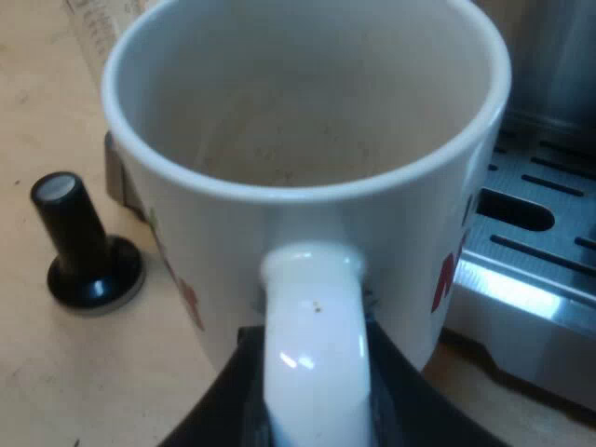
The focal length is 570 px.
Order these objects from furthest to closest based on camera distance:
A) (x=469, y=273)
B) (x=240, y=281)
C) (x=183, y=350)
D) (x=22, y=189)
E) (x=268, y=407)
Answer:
(x=22, y=189)
(x=183, y=350)
(x=469, y=273)
(x=240, y=281)
(x=268, y=407)

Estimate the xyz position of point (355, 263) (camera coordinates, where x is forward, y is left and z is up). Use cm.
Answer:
(10.2, -0.9, -0.5)

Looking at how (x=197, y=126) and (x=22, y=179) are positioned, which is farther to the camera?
(x=22, y=179)

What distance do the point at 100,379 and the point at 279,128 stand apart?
0.177m

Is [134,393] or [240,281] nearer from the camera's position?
[240,281]

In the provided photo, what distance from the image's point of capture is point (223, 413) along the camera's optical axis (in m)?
0.074

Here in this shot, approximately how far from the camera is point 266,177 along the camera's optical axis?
0.572 feet

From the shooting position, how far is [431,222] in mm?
113

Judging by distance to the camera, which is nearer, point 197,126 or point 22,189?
point 197,126

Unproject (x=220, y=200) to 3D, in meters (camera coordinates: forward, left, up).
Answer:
(0.099, 0.015, 0.006)

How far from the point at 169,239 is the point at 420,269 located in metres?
0.055

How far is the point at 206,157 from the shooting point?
15.6 cm

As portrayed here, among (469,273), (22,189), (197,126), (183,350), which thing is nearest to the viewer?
(197,126)

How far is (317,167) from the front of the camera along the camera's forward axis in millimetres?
178

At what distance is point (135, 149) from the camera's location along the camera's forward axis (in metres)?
0.107

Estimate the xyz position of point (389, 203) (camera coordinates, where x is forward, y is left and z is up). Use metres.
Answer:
(0.100, -0.015, 0.005)

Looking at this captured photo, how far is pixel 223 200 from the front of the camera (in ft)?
0.324

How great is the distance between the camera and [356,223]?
0.329 feet

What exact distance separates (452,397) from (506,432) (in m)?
0.027

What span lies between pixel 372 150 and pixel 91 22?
0.264 m

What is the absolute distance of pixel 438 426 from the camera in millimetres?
71

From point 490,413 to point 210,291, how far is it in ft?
0.601

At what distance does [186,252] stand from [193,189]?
0.077 ft
